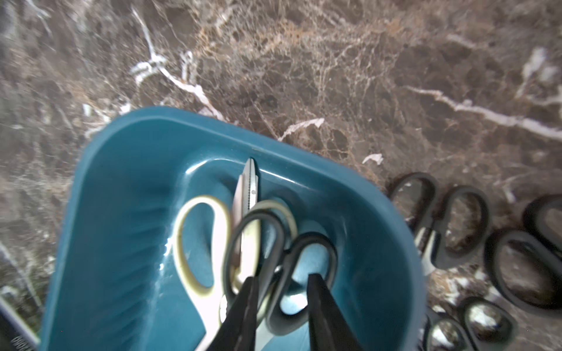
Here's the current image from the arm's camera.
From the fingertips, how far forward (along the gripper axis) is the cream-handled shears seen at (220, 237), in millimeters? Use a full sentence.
Depth-wise, along the approach, the cream-handled shears seen at (220, 237) lies in front of the fingers by 38 millimeters.

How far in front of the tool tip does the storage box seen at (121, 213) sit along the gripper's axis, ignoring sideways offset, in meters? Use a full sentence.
The remaining forward travel before the fingers are even with the storage box seen at (121, 213) is 0.03 meters.

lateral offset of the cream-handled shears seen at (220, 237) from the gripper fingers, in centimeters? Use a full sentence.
I need to move sideways to line up with the cream-handled shears seen at (220, 237), and the move is 4 centimeters left.

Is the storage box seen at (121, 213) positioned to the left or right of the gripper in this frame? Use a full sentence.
Horizontally, the storage box seen at (121, 213) is offset from the gripper to the left.

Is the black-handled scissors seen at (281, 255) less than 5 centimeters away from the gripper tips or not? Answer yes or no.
Yes.

